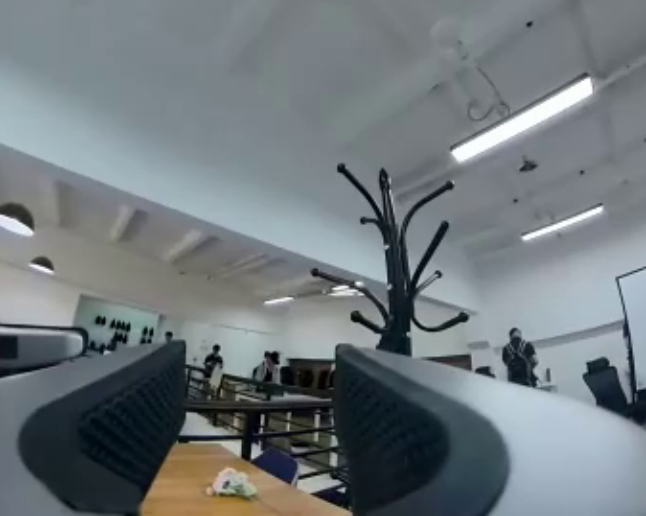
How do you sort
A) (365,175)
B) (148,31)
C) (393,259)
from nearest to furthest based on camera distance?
(393,259), (148,31), (365,175)

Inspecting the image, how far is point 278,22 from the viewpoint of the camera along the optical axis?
1.87 m

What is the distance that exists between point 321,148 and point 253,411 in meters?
2.51

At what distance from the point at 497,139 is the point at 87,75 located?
3.04 meters

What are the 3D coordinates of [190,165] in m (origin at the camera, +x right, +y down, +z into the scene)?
(-0.915, -0.636, 1.804)

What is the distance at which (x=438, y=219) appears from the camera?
4457 mm

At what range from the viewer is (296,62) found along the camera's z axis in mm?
2247

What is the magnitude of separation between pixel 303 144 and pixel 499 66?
2.02 metres

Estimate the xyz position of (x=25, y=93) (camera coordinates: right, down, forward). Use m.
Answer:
(-1.768, -0.958, 0.991)

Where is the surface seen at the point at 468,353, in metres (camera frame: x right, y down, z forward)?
(2.654, 1.757, 5.163)

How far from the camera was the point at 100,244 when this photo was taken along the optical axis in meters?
5.30

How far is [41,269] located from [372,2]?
6.39 metres

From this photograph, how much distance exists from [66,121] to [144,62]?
0.90m

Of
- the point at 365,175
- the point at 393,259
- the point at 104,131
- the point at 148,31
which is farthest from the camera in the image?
the point at 365,175

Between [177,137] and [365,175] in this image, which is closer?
[177,137]

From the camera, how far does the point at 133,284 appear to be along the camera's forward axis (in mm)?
5654

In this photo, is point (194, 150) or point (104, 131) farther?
point (194, 150)

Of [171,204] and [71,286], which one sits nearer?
[171,204]

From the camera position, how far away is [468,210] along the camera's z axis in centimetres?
422.2

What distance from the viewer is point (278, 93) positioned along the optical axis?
8.397 ft

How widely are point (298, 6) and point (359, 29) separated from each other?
54.7 centimetres

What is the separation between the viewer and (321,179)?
2.81m

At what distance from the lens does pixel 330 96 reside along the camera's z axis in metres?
2.62
